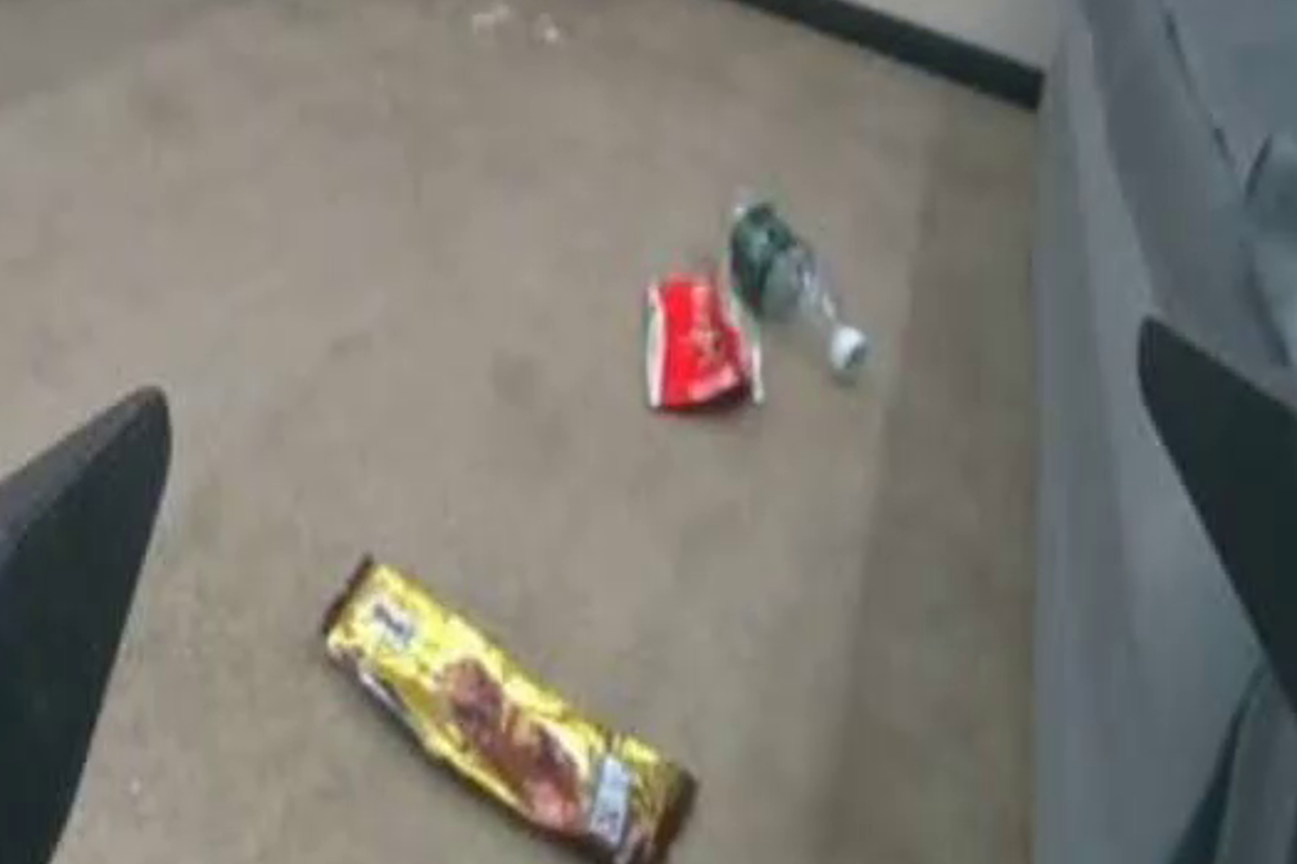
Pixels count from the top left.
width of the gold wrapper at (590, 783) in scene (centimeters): 6.1
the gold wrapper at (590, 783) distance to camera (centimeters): 62.2
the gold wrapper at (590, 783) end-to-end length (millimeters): 201
